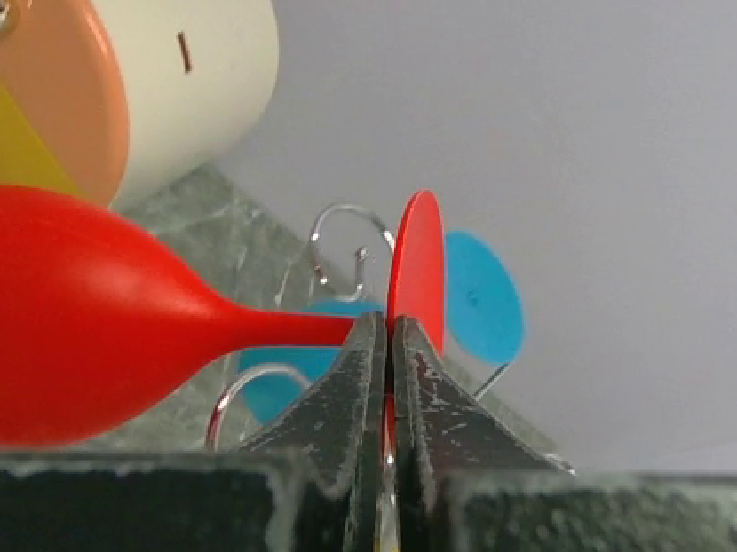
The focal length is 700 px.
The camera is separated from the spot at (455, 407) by 0.10 m.
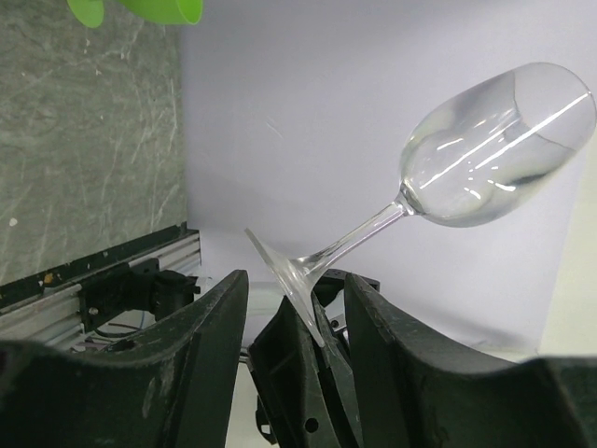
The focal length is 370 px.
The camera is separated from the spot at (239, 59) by 0.81 m.
